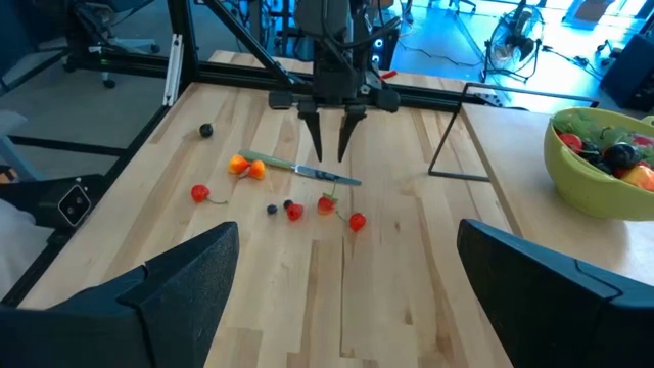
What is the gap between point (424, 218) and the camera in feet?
1.72

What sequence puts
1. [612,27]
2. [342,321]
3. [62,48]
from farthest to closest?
[612,27] > [62,48] > [342,321]

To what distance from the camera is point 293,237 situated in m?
0.47

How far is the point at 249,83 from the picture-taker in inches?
29.76

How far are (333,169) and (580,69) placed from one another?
378.3 centimetres

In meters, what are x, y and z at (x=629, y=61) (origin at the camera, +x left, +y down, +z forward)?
(-2.542, -1.014, 2.746)

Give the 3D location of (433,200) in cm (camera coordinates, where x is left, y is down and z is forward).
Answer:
(-18.2, 2.9, 55.6)

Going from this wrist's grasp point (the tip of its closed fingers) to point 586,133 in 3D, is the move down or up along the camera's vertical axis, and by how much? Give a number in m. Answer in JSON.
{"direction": "up", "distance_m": 0.073}

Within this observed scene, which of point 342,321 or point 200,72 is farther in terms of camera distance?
point 200,72

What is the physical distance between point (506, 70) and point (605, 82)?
0.93 m

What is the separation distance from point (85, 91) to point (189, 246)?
2.70m

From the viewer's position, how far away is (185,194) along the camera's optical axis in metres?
0.51

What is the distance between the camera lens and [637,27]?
3569 millimetres

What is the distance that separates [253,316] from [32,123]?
2272 millimetres

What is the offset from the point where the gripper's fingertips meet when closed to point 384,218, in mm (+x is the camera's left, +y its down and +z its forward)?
(-82, 35, 407)

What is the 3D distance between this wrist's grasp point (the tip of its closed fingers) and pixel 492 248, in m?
0.04

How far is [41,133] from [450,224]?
7.384ft

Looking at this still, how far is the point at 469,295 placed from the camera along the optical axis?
432 millimetres

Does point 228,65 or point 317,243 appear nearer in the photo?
point 317,243

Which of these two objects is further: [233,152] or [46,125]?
[46,125]

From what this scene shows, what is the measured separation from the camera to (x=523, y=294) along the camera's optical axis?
0.269 ft

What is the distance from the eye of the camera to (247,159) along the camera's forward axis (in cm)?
57.0

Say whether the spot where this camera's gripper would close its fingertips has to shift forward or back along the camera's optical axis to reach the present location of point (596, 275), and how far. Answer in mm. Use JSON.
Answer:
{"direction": "back", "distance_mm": 39}

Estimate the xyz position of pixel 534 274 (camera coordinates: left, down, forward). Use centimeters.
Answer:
(-5.0, 2.2, 7.8)

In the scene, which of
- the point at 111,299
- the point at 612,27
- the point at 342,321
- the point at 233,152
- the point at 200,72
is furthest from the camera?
the point at 612,27

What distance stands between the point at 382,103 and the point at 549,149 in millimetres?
209

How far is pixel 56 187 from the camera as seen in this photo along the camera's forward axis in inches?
16.72
